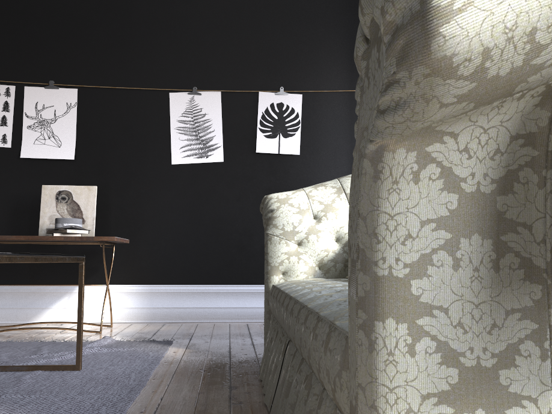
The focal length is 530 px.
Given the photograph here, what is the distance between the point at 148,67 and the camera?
4879 mm

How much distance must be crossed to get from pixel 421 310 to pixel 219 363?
2251 mm

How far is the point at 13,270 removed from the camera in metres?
4.60

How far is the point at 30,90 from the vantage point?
4.77m

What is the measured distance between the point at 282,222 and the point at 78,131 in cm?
265

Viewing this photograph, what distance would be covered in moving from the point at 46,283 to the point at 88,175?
101 centimetres

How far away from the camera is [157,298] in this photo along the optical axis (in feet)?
15.3

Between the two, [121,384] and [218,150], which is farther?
[218,150]

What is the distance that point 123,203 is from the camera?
474 centimetres

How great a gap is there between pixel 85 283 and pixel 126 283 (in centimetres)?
35

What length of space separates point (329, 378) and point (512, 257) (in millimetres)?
438

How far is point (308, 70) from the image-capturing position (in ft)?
16.4

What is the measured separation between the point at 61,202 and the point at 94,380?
239 centimetres

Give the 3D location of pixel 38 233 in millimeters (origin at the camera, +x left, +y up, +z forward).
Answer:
(2067, -231, 4650)

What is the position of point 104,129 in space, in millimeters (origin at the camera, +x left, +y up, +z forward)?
(1526, 691, 4789)

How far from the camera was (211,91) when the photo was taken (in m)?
4.90

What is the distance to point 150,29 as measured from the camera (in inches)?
194

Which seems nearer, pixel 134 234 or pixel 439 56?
pixel 439 56

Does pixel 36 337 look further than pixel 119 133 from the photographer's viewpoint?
No

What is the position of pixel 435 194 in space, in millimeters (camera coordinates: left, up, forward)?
(-217, 17, 724)

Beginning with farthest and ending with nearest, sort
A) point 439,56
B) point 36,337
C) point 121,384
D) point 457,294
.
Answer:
point 36,337 → point 121,384 → point 457,294 → point 439,56

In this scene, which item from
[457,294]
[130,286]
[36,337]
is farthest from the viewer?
[130,286]

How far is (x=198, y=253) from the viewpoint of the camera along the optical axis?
4.75 meters
